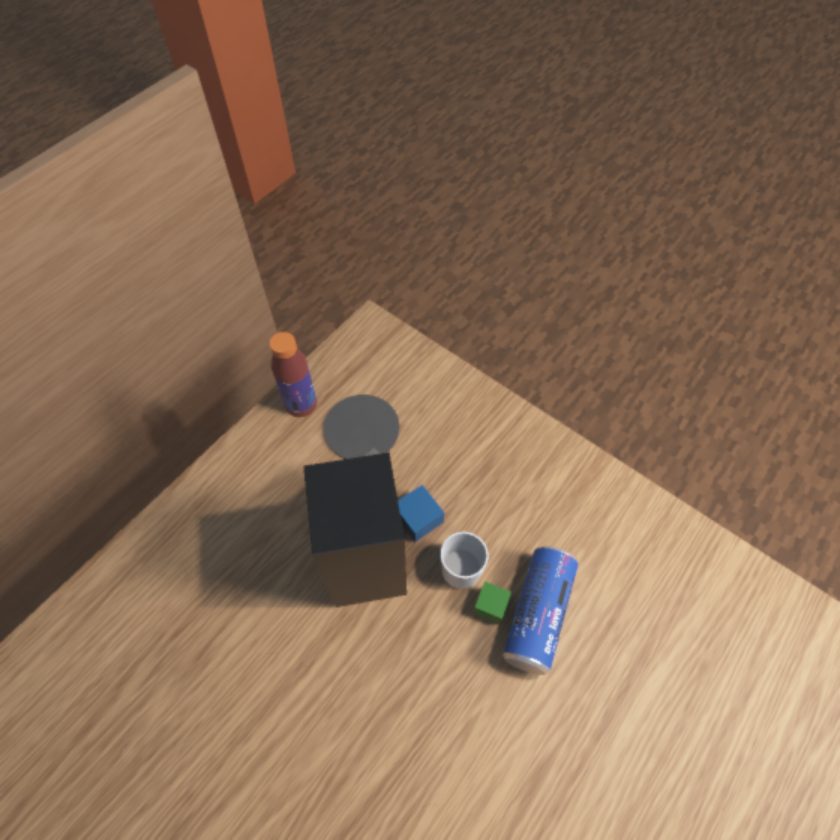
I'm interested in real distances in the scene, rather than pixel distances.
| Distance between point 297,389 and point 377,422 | 11.9 cm |
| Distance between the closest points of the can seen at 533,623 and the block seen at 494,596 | 1.1 cm |
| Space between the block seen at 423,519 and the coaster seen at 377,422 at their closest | 7.6 cm |
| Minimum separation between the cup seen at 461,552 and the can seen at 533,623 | 4.9 cm |
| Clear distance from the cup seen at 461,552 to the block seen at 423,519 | 3.4 cm |
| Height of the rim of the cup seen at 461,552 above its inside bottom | 5.4 cm |
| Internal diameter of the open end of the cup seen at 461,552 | 5.0 cm |
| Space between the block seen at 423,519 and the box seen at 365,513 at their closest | 0.6 cm |
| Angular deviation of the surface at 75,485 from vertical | 0° |
